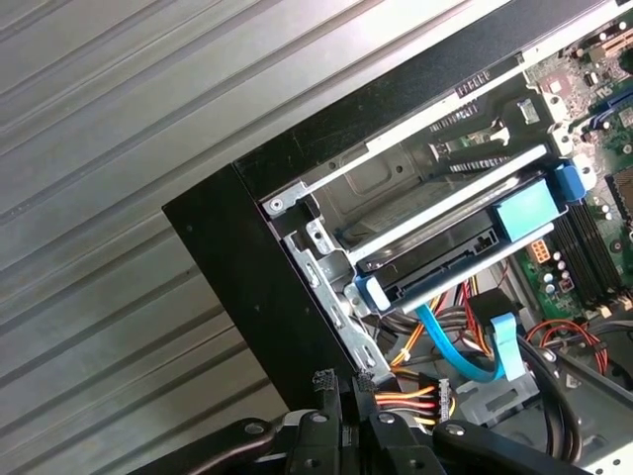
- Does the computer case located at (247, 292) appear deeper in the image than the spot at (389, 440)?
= Yes
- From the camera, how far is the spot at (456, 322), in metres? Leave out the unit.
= 0.295
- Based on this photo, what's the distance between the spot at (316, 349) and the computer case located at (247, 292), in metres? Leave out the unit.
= 0.039
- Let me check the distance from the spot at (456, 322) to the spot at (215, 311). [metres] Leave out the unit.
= 0.204
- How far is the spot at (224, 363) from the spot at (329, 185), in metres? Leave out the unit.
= 0.187
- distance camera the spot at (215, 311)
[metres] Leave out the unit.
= 0.351
